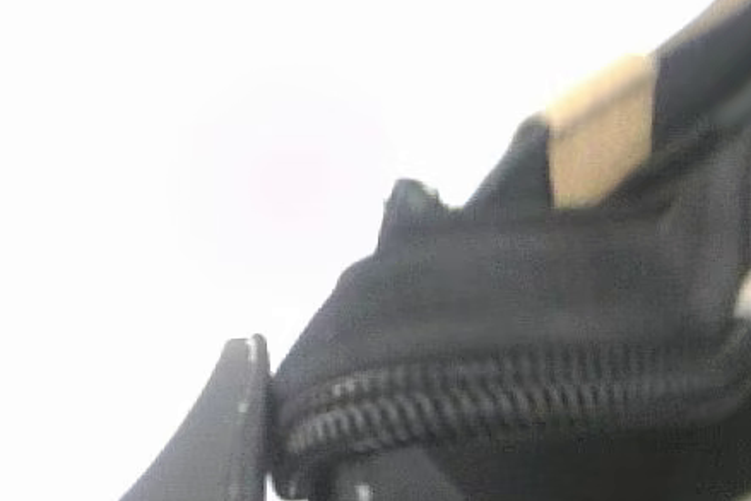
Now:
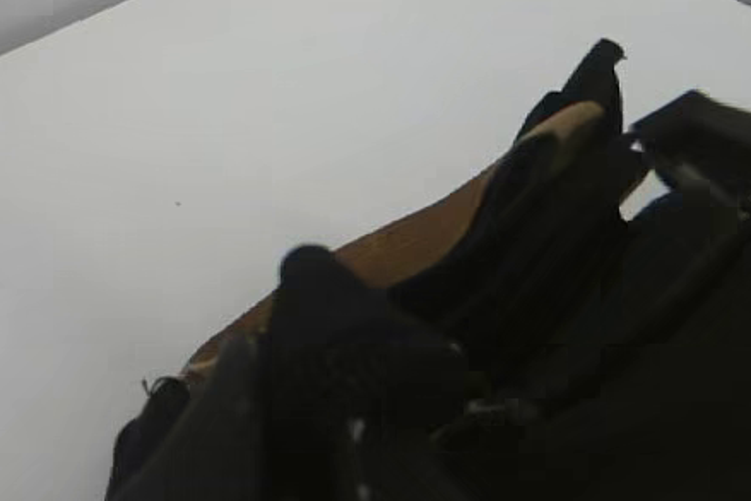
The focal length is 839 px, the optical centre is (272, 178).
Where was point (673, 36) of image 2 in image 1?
out of view
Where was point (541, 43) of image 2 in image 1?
out of view
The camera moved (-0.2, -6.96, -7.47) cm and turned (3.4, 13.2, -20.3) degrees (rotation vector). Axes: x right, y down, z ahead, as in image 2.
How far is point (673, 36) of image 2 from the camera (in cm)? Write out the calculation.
Same point in image 1: out of view, so can't triangulate
Depth by eye ≈ 72.6 cm
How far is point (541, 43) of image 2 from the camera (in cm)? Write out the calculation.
Same point in image 1: out of view, so can't triangulate
Depth by eye ≈ 68.6 cm
